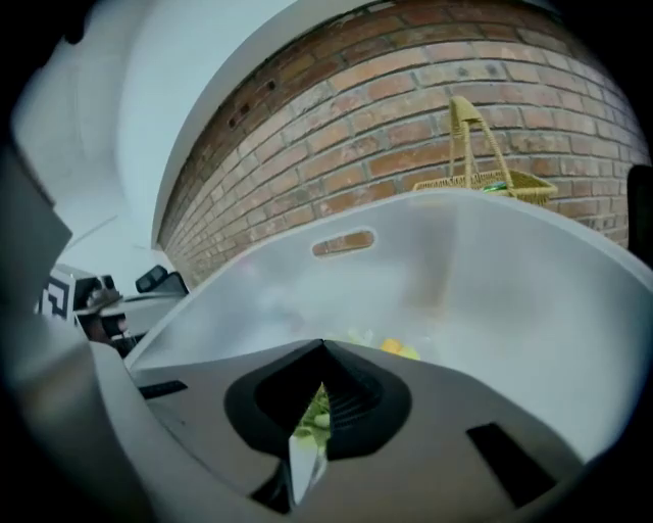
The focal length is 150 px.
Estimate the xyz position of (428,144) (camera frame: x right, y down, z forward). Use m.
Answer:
(0.220, -0.247, 0.248)

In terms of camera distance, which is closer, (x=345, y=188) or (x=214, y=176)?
(x=345, y=188)

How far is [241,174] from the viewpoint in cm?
45.9

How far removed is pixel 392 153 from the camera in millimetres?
288

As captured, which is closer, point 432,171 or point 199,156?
point 432,171

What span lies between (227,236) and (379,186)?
0.71m

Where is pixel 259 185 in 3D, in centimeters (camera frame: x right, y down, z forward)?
(-22.0, -24.6, 45.8)

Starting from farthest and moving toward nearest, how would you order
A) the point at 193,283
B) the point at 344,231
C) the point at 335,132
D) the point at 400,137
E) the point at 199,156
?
the point at 193,283, the point at 199,156, the point at 335,132, the point at 400,137, the point at 344,231

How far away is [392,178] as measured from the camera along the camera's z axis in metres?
0.32

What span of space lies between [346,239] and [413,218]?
0.30 m

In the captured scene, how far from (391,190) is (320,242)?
0.26 meters

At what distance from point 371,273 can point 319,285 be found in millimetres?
75

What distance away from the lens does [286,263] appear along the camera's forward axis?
20.2 cm

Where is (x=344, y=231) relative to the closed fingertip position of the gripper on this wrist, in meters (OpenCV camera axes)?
(0.028, -0.086, 0.069)

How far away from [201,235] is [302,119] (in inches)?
34.61

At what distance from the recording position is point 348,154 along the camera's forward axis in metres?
0.32

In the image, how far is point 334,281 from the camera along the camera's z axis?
0.690 ft

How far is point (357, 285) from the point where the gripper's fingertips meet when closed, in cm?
11.5

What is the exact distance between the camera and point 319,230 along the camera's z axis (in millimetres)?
180

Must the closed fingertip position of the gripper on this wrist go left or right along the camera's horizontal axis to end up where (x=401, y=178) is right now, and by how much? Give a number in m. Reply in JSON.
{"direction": "right", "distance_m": 0.181}

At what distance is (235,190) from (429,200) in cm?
62.1

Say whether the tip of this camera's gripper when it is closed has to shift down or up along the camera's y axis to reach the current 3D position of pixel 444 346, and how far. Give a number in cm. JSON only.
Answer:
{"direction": "down", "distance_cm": 8.5}

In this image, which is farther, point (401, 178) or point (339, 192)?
point (339, 192)

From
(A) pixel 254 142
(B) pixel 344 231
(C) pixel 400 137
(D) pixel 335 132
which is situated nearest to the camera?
(B) pixel 344 231

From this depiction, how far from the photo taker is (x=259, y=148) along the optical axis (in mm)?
387

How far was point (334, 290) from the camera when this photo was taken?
0.714ft

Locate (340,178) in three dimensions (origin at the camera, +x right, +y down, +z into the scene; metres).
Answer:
(0.037, -0.207, 0.363)
